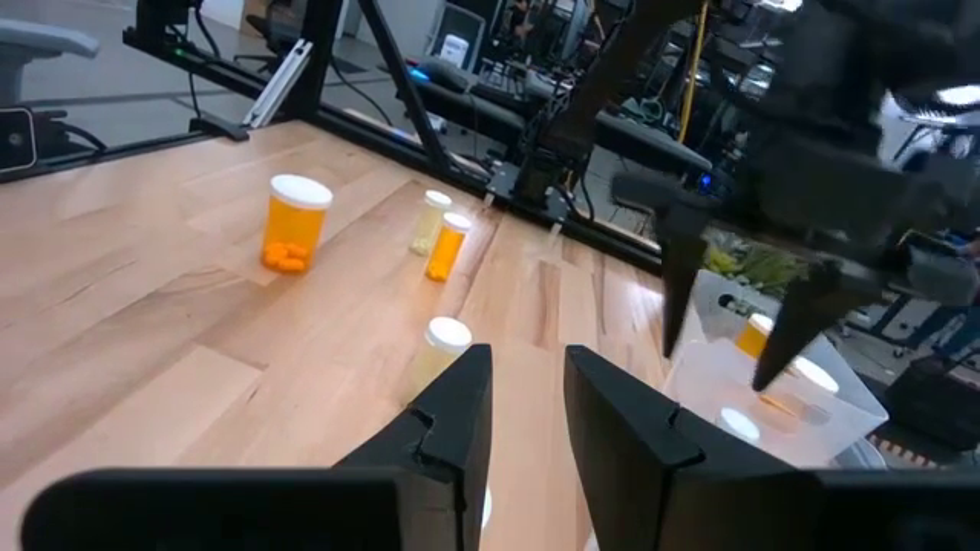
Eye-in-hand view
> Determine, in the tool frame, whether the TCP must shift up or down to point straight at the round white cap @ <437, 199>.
The gripper should go down.
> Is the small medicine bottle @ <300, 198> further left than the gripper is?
Yes.
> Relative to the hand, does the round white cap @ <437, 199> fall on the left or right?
Left, no doubt.
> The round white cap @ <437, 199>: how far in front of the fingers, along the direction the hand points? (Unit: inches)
Close to 15.4 inches.
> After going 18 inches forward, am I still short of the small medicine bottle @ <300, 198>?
No.
